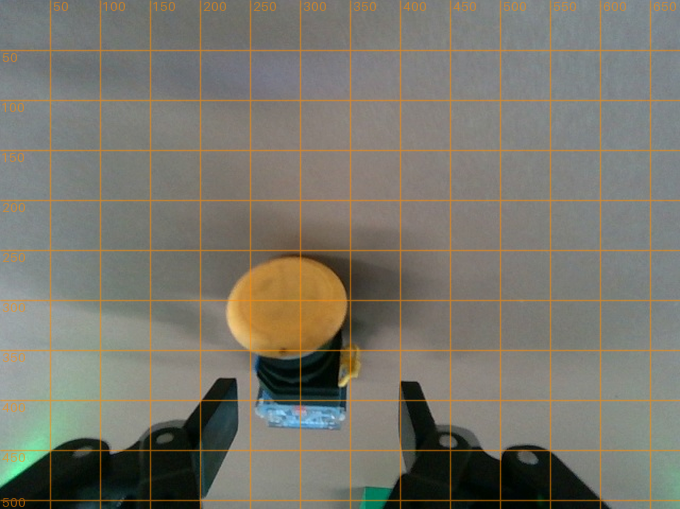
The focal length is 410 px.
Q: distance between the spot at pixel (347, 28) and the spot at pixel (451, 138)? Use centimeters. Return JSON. {"estimate_cm": 3.9}
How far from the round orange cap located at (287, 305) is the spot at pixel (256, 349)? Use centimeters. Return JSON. {"estimate_cm": 1.6}
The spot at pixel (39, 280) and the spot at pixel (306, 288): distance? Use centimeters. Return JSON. {"estimate_cm": 11.3}
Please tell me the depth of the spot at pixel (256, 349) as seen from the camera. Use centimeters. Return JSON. {"estimate_cm": 12.3}
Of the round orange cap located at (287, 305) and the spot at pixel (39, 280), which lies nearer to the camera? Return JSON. {"estimate": "round orange cap located at (287, 305)"}
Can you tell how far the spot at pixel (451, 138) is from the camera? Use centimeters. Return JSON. {"estimate_cm": 11.1}
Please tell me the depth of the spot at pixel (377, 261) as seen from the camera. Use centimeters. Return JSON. {"estimate_cm": 14.5}
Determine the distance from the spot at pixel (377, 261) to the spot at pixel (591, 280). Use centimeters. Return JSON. {"estimate_cm": 7.7}
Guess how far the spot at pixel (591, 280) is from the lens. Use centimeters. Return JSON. {"estimate_cm": 14.6}
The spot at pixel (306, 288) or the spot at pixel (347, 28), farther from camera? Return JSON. {"estimate": "spot at pixel (306, 288)"}
